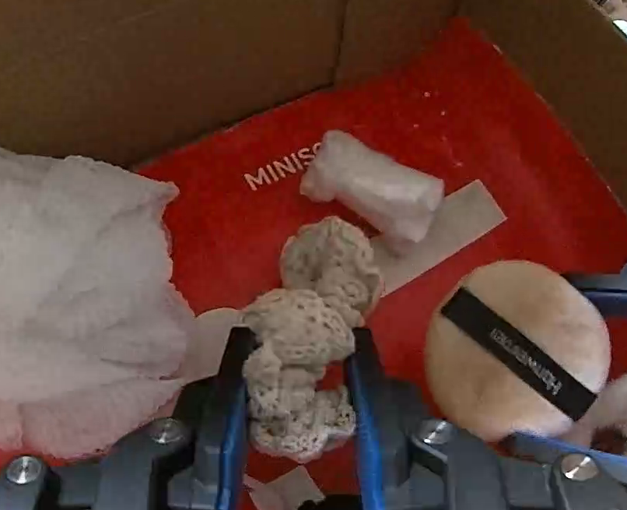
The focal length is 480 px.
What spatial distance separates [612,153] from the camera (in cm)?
15.3

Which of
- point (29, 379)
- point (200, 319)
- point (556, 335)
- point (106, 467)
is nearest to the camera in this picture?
point (106, 467)

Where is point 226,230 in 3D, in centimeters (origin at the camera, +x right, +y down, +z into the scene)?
(-3.0, -0.8, 16.6)

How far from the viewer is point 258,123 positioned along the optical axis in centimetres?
17.9

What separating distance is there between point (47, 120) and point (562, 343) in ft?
0.519

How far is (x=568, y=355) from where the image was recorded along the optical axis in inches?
4.60

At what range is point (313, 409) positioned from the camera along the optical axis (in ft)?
0.336

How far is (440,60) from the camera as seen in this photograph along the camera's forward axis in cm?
19.6

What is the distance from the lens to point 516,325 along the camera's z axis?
123mm

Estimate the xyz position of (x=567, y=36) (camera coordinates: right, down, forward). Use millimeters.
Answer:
(95, -79, 145)

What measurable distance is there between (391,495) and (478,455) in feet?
0.055

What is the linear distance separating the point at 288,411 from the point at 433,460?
0.114 feet

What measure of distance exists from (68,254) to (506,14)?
0.178 metres

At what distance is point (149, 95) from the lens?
13.6 centimetres

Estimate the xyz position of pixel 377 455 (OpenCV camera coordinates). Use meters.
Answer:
(0.011, 0.035, 0.078)

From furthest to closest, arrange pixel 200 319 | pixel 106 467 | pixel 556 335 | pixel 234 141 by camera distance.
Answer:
pixel 234 141 > pixel 200 319 > pixel 556 335 > pixel 106 467

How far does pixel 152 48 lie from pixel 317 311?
0.084 metres

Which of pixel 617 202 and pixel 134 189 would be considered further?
pixel 617 202

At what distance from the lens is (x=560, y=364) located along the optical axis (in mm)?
117

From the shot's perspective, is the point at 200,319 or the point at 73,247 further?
the point at 200,319

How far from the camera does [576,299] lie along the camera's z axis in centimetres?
12.0

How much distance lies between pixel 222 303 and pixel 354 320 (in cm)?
5.2

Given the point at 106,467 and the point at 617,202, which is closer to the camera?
the point at 106,467
